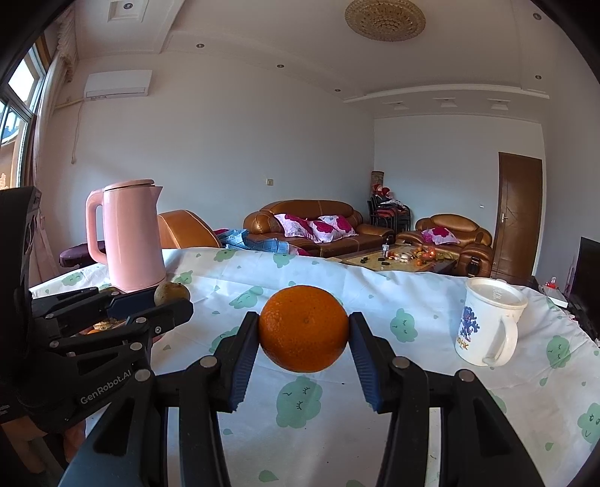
> Put a dot at the midpoint of the pink kettle and the orange @ (303, 323): is the pink kettle to the dot's right or left?
Left.
> Which direction, right or left, should a viewer glance to move from the orange @ (303, 323) over to the pink kettle in this picture?
Left.
